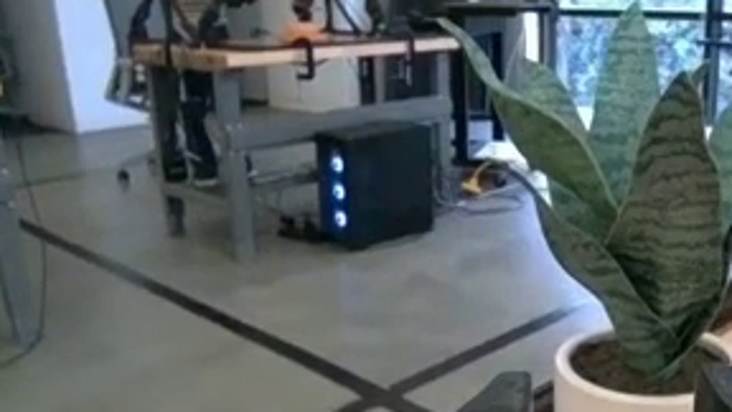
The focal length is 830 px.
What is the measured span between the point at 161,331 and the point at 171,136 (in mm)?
1175

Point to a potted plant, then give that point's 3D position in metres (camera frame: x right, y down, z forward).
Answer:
[641, 303], at (0.124, 0.044, 0.355)

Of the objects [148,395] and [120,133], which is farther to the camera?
[120,133]

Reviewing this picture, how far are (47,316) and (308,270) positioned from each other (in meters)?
0.947

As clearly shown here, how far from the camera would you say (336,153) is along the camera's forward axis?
11.688ft

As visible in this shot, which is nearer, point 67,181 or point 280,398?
point 280,398

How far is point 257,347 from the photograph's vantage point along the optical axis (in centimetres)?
277.4

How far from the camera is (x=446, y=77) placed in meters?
4.196

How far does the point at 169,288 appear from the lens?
339.9cm

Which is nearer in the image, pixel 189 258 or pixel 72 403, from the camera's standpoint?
pixel 72 403

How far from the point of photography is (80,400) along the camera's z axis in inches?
99.43

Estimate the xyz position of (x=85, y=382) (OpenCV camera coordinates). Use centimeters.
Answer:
(-81.6, 53.2, 263.5)

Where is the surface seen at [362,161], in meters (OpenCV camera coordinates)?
(0.001, -0.184, 3.571)

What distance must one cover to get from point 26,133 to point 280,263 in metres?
3.243

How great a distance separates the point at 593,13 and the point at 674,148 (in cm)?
495.4

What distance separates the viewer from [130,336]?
115.47 inches

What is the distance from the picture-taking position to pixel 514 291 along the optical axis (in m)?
3.085

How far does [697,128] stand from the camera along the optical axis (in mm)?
286
